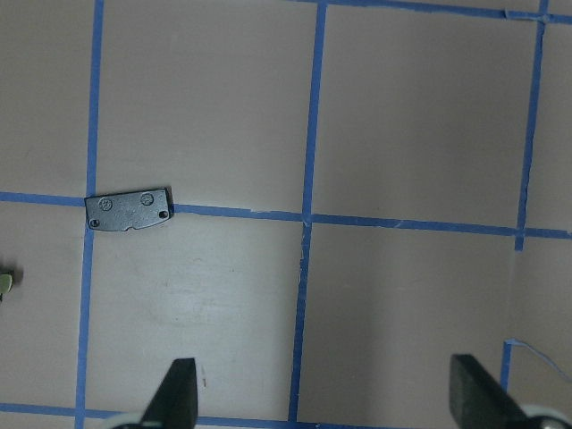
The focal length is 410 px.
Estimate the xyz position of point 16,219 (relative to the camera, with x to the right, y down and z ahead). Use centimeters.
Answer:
(-30.1, 0.4, 45.8)

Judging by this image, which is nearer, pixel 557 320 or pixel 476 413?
pixel 476 413

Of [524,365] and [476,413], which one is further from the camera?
[524,365]

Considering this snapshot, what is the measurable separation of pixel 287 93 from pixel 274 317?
0.251 metres

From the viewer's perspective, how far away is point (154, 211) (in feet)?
1.481

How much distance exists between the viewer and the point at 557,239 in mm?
472

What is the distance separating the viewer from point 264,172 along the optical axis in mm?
461

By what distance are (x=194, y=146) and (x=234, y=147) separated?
0.044 meters

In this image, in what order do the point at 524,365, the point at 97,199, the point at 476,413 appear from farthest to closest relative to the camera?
the point at 524,365 → the point at 97,199 → the point at 476,413

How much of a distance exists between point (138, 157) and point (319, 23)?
247mm

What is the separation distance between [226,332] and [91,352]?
0.154 meters

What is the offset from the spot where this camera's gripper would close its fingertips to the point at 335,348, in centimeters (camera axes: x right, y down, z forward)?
(4.1, 9.3, 31.3)

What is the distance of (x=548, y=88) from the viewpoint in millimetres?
463

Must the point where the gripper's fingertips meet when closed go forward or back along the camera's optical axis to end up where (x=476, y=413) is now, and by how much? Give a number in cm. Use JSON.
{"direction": "back", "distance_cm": 3.7}

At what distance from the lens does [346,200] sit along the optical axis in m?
0.464

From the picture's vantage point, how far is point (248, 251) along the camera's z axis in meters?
0.465

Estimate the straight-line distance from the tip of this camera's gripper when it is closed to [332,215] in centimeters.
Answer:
31.2

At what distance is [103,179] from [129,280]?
11.6 centimetres

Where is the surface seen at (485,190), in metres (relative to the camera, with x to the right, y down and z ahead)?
(0.222, -0.029, 0.467)

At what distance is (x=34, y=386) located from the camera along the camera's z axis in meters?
0.468

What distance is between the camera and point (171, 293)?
0.466 meters

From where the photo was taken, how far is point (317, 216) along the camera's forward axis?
18.29 inches

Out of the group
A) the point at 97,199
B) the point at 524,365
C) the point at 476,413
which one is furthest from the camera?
the point at 524,365

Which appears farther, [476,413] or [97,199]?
[97,199]

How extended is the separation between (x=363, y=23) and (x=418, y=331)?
350 millimetres

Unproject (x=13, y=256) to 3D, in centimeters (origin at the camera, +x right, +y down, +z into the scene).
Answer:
(-30.5, 4.5, 46.0)

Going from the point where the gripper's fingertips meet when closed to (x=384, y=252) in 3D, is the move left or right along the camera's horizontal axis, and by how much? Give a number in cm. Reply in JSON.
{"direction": "right", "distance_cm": 9.6}
